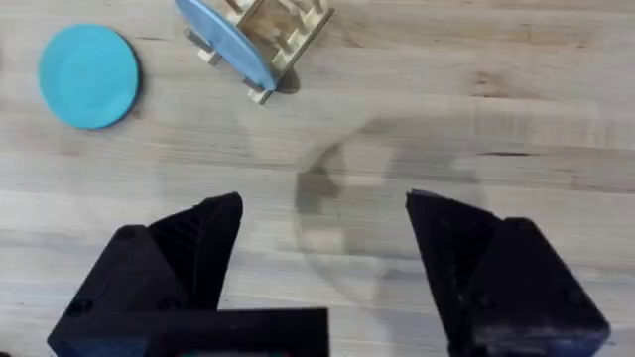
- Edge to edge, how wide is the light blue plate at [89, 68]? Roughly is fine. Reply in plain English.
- Probably around 11 cm.
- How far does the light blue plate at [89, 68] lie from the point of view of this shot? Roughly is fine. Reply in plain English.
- About 40 cm.
